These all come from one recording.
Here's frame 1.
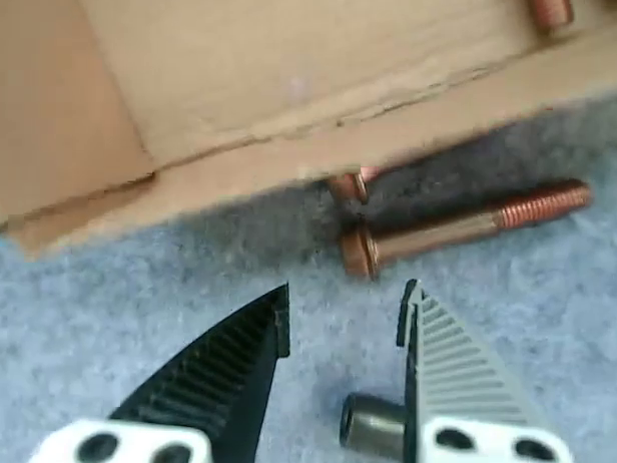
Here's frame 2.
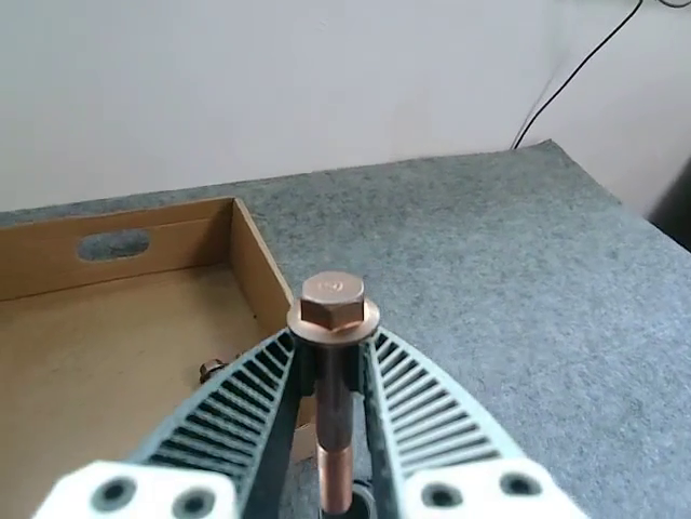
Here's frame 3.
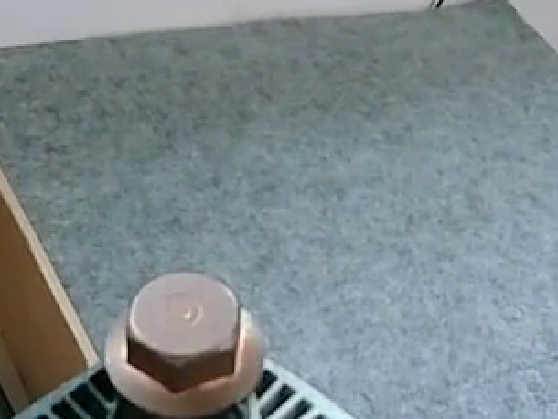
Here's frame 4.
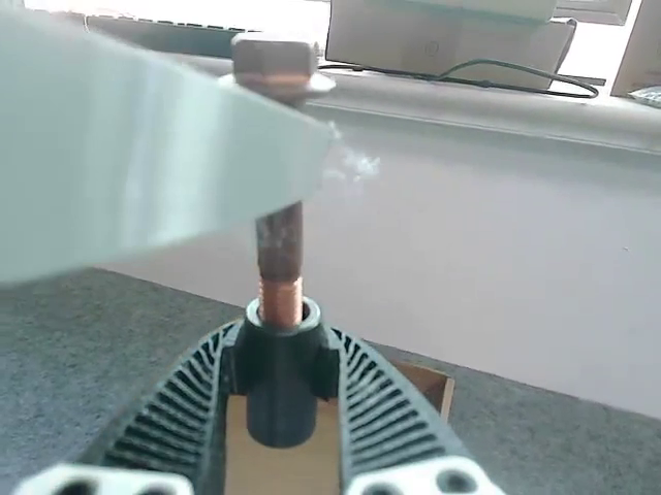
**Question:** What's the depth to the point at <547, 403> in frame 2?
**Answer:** 39 centimetres from the camera.

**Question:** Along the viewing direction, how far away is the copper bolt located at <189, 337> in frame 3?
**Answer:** Approximately 11 centimetres.

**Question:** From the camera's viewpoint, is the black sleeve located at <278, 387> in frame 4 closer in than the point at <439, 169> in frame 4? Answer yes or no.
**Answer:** Yes

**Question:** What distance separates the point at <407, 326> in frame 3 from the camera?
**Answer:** About 44 centimetres from the camera.

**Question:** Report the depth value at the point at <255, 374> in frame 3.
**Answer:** It's roughly 11 centimetres from the lens.

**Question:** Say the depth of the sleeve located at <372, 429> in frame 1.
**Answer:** Its depth is about 14 centimetres.

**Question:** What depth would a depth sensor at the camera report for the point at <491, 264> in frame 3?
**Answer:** Depth: 50 centimetres.

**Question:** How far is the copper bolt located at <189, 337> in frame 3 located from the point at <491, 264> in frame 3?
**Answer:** Close to 41 centimetres.

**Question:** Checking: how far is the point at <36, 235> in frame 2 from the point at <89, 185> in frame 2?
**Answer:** They're about 12 centimetres apart.

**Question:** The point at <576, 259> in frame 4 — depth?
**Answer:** Roughly 38 centimetres from the viewpoint.

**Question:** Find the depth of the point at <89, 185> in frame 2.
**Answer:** It's roughly 44 centimetres from the lens.

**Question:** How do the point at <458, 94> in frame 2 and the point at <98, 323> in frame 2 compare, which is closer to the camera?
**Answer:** The nearer one is the point at <98, 323> in frame 2.

